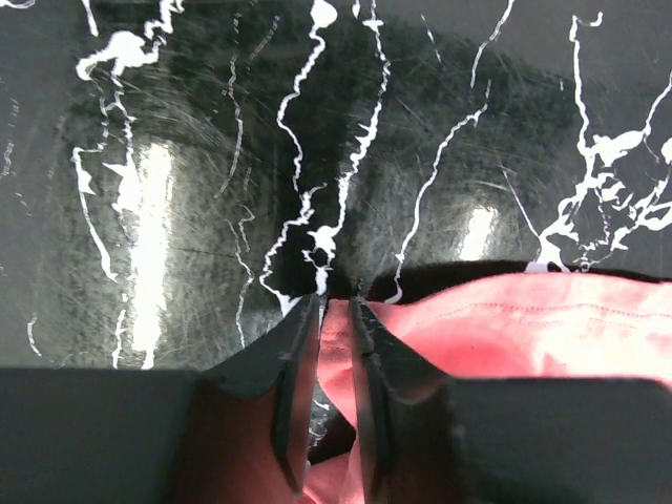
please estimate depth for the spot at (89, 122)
About 0.120 meters from the camera.

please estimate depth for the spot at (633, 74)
About 0.137 meters from the camera.

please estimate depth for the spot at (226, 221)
About 0.136 meters from the camera.

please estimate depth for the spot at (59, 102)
About 0.117 meters from the camera.

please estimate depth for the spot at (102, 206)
About 0.129 meters from the camera.

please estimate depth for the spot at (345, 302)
About 0.153 meters from the camera.

